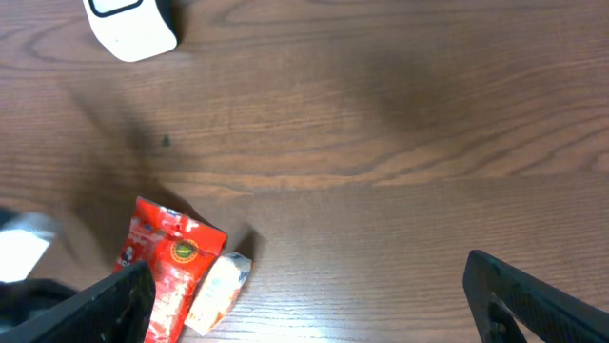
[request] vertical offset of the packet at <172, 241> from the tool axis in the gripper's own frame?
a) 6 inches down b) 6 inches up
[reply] a)
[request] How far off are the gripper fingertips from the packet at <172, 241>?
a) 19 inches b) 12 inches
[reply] b)
